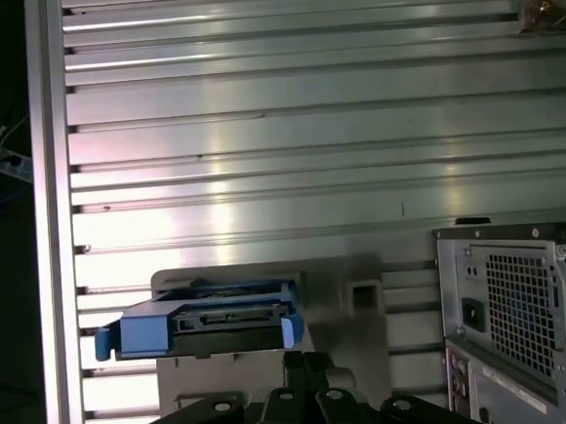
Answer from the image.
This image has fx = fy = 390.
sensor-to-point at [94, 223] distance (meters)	0.376
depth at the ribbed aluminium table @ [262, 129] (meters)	0.382
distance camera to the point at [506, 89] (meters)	0.385
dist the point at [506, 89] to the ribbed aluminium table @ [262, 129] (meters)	0.245
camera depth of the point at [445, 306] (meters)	0.360
